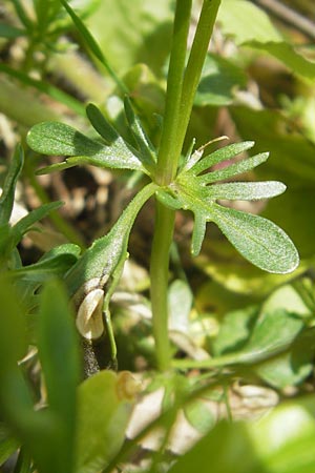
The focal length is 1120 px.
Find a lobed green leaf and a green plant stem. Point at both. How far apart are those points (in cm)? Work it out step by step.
Lobed green leaf: pixel (80, 147), depth ≈ 17.2 cm
Green plant stem: pixel (161, 283), depth ≈ 18.5 cm
Gap across the image ≈ 2.5 cm
Depth gap = 18.5 - 17.2 = 1.3 cm
Straight-line distance = sqrt(gap across the image^2 + depth gap^2) = sqrt(2.5^2 + 1.3^2) = 2.8 cm
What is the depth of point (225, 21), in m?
0.24
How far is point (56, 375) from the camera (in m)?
0.12
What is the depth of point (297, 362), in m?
0.22
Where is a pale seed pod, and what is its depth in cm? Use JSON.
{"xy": [91, 315], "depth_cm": 16.8}
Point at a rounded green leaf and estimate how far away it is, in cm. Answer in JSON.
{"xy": [256, 239], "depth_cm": 17.0}
